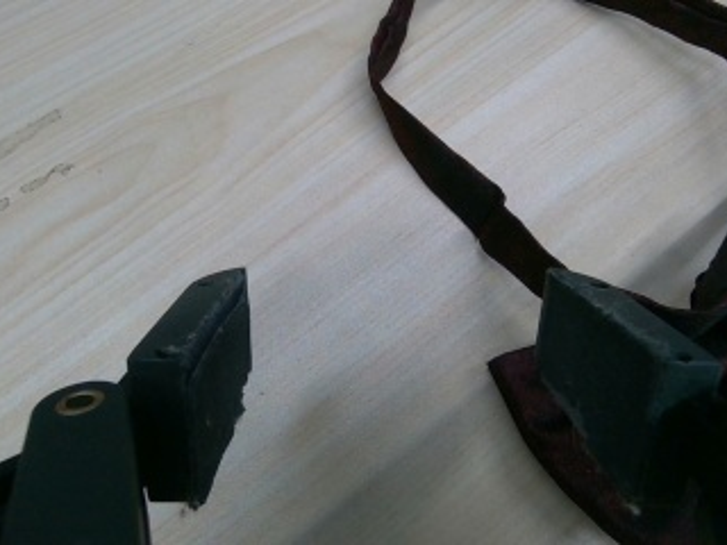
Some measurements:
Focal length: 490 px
is the surface at [603, 53] further away than 300 millimeters from cam
True or false?
Answer: False
What is the depth value of the surface at [82, 32]? In mm, please.
Answer: 195 millimeters
how much further back is the surface at [369, 244] compared to the surface at [519, 380]
In mm, please.
Answer: 22 millimeters
How distant is the surface at [471, 173] from the surface at [494, 280]? In mm, please.
Answer: 33 millimeters
So how far is the surface at [82, 32] from the surface at [500, 80]? In mm, please.
Answer: 165 millimeters
I'd like to know the distance between the surface at [369, 244] and the surface at [519, 380]. In mm, please.
Answer: 56 millimeters
does the surface at [500, 80] sit closer to the lens than the surface at [494, 280] does
True or false?
Answer: False
Checking: how far is the surface at [471, 173] from my camera right now? In mm, please.
Answer: 148 millimeters
